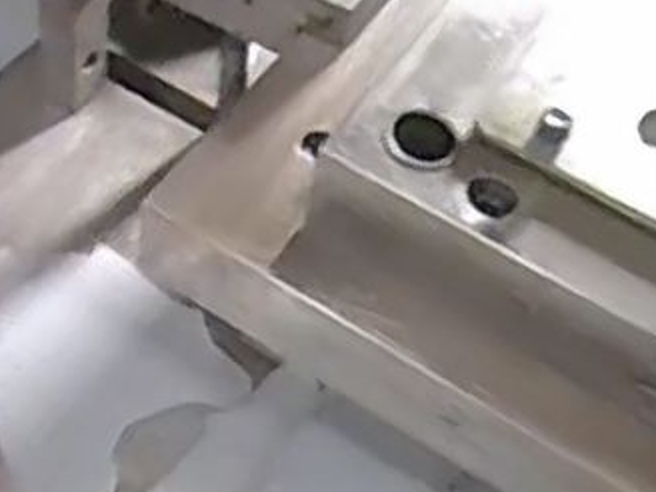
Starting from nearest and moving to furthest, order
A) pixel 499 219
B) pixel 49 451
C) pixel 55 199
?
pixel 499 219
pixel 49 451
pixel 55 199

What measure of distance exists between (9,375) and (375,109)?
251mm

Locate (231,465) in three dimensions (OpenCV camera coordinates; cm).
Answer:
(-4.5, 10.2, 57.5)

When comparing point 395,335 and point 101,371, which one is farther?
point 101,371

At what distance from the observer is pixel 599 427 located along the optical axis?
0.485m

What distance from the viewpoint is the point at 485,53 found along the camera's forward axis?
1.701ft

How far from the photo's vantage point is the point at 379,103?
496mm

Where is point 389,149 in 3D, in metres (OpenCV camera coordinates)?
(0.023, -0.038, 0.481)

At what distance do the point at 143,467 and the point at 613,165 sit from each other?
0.874 feet

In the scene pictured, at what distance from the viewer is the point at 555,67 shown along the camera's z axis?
51.7cm

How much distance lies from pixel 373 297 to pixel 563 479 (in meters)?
0.103

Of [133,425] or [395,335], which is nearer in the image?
[395,335]

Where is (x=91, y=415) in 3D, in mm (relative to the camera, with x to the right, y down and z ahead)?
(-119, 85, 616)

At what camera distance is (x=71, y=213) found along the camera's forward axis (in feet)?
2.276

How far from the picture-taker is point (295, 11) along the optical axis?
1.935 feet

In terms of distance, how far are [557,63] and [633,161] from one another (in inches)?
2.23

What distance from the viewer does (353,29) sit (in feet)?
1.953

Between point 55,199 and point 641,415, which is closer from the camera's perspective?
point 641,415

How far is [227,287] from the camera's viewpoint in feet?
1.700

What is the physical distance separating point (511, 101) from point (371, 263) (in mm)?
85

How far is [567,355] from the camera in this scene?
0.479 m

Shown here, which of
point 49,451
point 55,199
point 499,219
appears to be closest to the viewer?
point 499,219

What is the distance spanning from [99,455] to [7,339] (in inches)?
3.21
